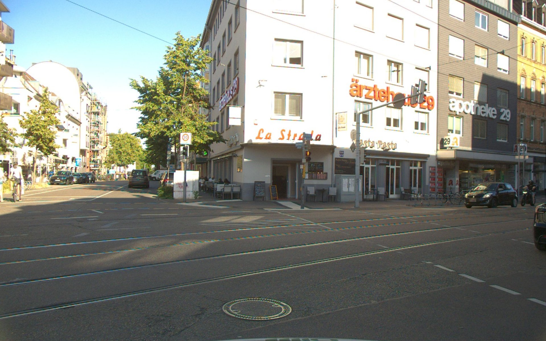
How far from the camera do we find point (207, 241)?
1021 centimetres

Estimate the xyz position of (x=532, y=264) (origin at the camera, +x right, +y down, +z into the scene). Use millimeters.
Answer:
(4654, 1676, 8377)

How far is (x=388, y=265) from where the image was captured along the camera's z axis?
7.88 metres

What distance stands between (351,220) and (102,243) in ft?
29.1

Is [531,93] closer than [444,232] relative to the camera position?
No

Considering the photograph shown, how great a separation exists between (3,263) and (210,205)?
1598 centimetres

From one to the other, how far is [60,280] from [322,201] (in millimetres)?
22536

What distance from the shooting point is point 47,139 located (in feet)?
137

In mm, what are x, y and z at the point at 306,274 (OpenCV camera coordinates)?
(432, 1543, 6957)

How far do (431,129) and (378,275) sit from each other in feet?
100

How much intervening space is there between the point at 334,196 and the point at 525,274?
21283 millimetres

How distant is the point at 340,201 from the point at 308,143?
6.91 m

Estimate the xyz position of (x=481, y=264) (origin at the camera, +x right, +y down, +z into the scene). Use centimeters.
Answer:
(365, 164, 821)

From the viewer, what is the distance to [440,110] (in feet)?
118

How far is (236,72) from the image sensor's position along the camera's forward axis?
31664 millimetres

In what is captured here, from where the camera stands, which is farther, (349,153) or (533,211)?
(349,153)

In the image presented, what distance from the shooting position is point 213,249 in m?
8.95

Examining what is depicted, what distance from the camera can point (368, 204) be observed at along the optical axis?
27204mm

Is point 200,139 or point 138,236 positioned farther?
point 200,139

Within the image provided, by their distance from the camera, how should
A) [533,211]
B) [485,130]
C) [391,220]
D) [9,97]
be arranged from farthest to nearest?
1. [9,97]
2. [485,130]
3. [391,220]
4. [533,211]

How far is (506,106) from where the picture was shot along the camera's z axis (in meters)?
42.9

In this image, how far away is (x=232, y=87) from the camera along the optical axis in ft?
106

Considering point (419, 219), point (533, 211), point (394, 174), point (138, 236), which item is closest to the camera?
point (533, 211)
